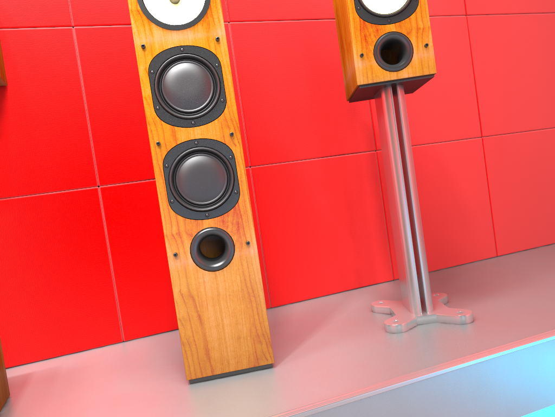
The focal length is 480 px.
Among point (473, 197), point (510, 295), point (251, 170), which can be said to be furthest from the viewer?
point (473, 197)

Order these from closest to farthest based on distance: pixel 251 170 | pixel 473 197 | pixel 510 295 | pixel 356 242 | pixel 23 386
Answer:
pixel 23 386
pixel 510 295
pixel 251 170
pixel 356 242
pixel 473 197

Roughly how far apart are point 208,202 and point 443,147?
1190 mm

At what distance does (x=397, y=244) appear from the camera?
1.37m

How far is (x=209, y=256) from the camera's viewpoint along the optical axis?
4.33ft

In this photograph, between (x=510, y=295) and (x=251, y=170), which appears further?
(x=251, y=170)

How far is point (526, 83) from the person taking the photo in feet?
6.76

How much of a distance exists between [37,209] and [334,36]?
1177 millimetres

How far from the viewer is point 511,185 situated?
203cm

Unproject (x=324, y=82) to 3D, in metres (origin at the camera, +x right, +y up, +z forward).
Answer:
(0.17, 0.46, 1.76)

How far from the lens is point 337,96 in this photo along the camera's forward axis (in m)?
1.78

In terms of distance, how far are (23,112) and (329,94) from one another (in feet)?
3.33

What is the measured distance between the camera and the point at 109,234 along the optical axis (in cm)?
152

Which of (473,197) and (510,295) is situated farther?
(473,197)

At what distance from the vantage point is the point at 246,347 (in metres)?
1.11

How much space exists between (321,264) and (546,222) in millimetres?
1073

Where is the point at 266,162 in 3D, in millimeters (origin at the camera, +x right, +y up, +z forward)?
(-37, 163, 1687)

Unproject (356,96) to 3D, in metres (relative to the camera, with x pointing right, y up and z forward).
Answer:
(0.22, 0.31, 1.35)

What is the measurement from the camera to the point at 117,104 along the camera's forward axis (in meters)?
1.53

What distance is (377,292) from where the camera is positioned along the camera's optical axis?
170 cm

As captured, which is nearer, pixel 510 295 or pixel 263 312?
pixel 263 312

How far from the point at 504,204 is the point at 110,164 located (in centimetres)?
157

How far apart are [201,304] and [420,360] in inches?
19.6
